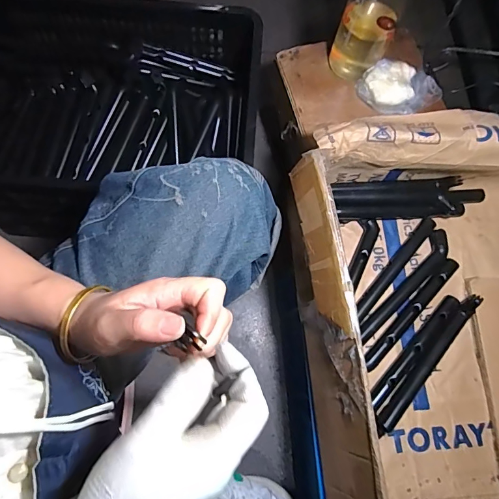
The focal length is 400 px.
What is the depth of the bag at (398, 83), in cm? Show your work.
Edge pixels: (355, 88), (441, 89)
Actual span ≈ 15.1 cm
Span in pixels = √((441 − 355)² + (89 − 88)²) = 86 px
Depth = focal length × actual span / span in pixels = 400 × 15.1 / 86 = 70.2 cm
